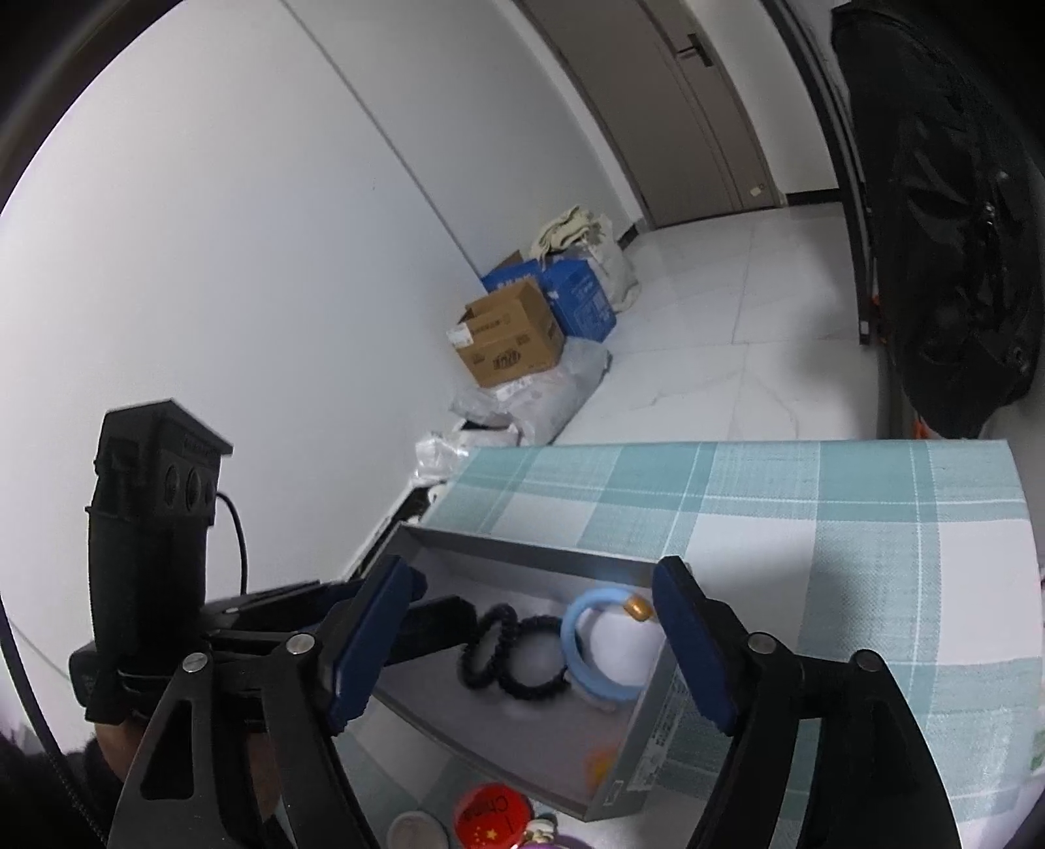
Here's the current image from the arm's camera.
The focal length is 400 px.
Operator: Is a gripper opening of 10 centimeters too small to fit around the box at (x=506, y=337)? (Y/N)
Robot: Y
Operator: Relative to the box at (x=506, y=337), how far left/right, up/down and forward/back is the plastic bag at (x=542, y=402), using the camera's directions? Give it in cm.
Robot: right 9.5; down 18.1; back 2.4
